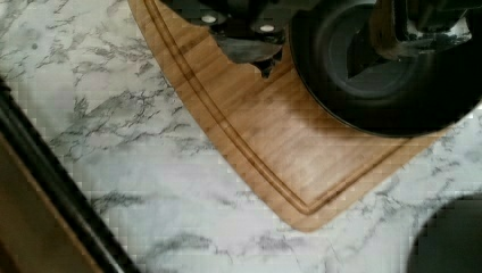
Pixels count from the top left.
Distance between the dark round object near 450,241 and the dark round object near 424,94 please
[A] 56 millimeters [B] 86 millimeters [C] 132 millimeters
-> [C] 132 millimeters
